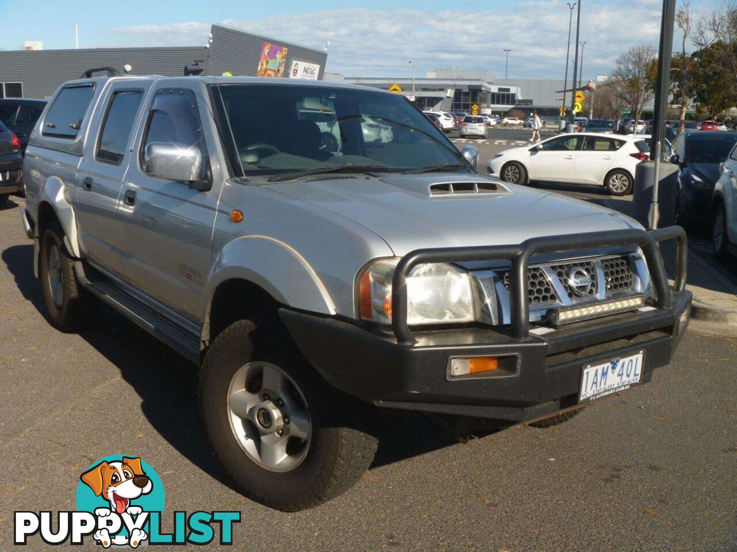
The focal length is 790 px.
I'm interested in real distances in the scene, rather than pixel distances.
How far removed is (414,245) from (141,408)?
244 centimetres

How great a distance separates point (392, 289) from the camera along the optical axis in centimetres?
285

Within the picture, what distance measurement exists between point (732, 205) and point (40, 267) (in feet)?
24.4

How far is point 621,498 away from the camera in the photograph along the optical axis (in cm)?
373

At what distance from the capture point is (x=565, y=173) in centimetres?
1942

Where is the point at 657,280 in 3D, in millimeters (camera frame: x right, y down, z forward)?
(1302, 19, 3555)

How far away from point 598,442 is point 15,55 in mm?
54705

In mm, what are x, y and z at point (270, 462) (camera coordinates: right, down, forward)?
(-435, 828, 3504)

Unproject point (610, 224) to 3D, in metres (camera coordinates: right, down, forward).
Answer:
(1.13, -0.24, 3.67)

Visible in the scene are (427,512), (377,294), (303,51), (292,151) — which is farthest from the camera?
(303,51)

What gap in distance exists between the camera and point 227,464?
3.62m

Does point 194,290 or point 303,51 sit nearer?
point 194,290

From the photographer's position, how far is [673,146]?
15.1 metres

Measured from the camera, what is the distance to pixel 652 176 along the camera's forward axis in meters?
11.1

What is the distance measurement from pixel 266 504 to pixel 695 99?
41.8m

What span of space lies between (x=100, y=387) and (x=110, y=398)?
24 centimetres

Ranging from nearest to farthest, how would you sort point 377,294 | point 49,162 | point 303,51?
point 377,294 < point 49,162 < point 303,51

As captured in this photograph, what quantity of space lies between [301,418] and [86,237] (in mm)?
2923

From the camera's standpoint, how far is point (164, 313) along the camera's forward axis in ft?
14.9

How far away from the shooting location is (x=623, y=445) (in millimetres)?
4348

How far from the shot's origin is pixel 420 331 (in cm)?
303

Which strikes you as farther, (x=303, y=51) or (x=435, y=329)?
(x=303, y=51)

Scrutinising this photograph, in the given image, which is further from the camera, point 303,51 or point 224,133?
point 303,51
